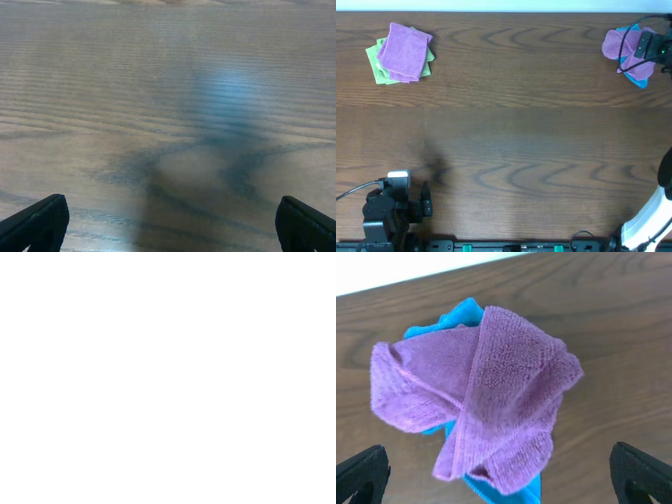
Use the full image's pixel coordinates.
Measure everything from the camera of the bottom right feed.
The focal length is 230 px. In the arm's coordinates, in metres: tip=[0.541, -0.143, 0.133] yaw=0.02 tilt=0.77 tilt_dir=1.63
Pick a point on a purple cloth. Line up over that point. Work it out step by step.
Purple cloth: at (482, 393)
Spot straight below the gripper: (499, 460)
Error right in the image ~ -0.012 m
Error up in the image ~ 0.048 m
Image right, in the arm's axes = (cos(yaw), sin(yaw)) = (cos(0.02), sin(0.02)) = (1.000, 0.020)
Image up, in the arm's axes = (-sin(yaw), cos(yaw)) = (-0.020, 1.000)
Move = error right * image right + error up * image up = -0.012 * (1.000, 0.020) + 0.048 * (-0.020, 1.000) = (-0.013, 0.048) m
Goal = tip + move = (0.541, -0.143) + (-0.013, 0.048) = (0.528, -0.095) m
Distance to move = sqrt((-0.013)**2 + 0.048**2) = 0.050 m
Lined up already (within 0.02 m)? 0.050 >= 0.02, so no
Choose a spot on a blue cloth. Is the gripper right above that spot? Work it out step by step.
Blue cloth: at (458, 315)
Spot straight below the gripper: (499, 460)
Error right in the image ~ -0.036 m
Error up in the image ~ 0.126 m
Image right, in the arm's axes = (cos(yaw), sin(yaw)) = (cos(0.02), sin(0.02)) = (1.000, 0.020)
Image up, in the arm's axes = (-sin(yaw), cos(yaw)) = (-0.020, 1.000)
Move = error right * image right + error up * image up = -0.036 * (1.000, 0.020) + 0.126 * (-0.020, 1.000) = (-0.039, 0.125) m
Goal = tip + move = (0.541, -0.143) + (-0.039, 0.125) = (0.502, -0.018) m
Distance to move = sqrt((-0.039)**2 + 0.125**2) = 0.131 m
Lined up (within 0.02 m)? 0.131 >= 0.02, so no
